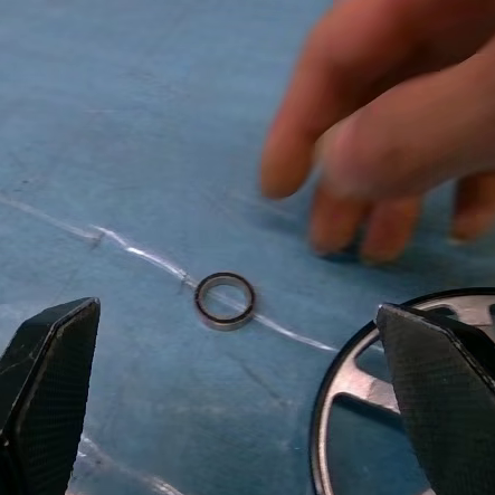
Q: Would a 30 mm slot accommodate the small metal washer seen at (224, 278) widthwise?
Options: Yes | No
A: Yes
